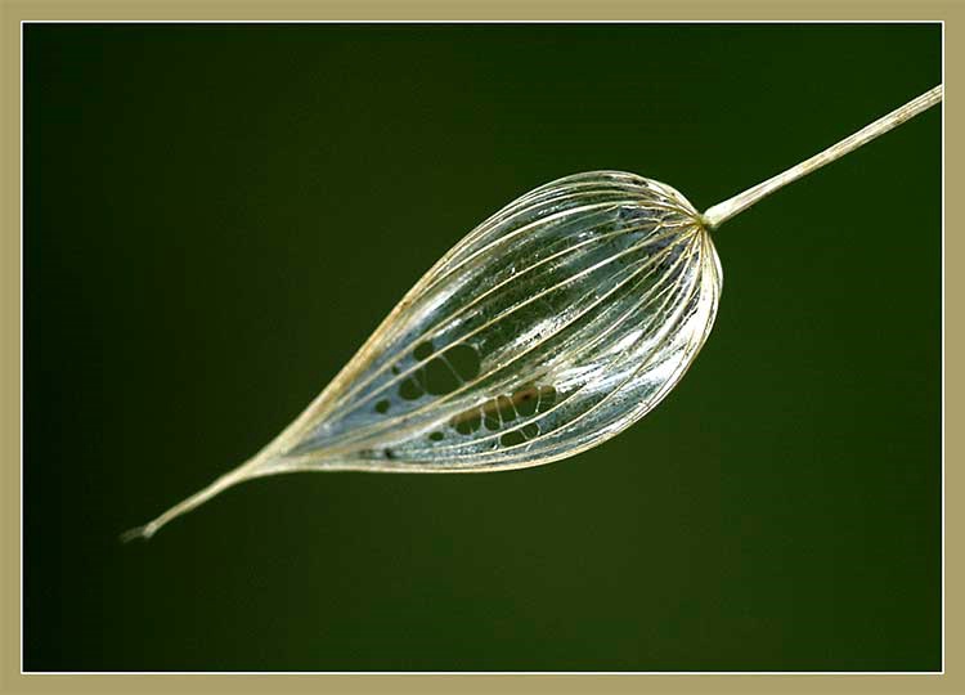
depth at the thin stalk @ <820, 160>:
6 cm.
viewer distance to the point at <634, 376>:
7 cm.
Euclidean distance the thin stalk @ <820, 160> to the point at <404, 341>:
2 cm.
the point at <583, 203> depth from viewpoint:
7 cm.
